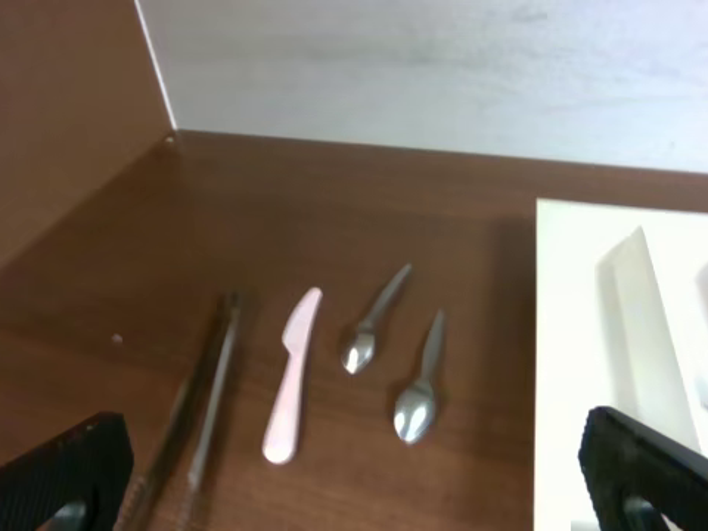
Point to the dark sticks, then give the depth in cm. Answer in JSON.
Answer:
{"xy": [185, 409], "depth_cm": 36.4}

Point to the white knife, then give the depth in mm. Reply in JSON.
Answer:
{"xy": [292, 375], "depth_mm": 380}

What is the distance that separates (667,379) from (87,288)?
512 mm

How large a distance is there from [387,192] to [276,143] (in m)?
0.215

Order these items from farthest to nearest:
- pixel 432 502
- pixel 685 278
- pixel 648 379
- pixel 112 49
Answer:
pixel 112 49, pixel 685 278, pixel 648 379, pixel 432 502

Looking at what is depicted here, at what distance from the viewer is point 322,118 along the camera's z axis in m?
0.678

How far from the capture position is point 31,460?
0.233ft

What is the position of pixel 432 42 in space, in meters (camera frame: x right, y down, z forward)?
(0.094, -0.266, 0.566)

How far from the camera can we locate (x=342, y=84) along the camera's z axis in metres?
0.637

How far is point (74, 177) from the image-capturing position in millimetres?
600

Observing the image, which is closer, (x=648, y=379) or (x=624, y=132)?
(x=648, y=379)

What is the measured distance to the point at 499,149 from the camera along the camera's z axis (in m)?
0.623

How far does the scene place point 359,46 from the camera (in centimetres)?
59.8

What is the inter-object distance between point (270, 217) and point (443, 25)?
0.982ft

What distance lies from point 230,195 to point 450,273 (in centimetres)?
30.0

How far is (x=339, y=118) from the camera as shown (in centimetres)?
66.9

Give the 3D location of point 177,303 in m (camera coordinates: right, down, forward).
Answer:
(-0.168, 0.036, 0.460)

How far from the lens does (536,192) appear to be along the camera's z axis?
1.823ft

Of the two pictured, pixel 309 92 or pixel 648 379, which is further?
pixel 309 92
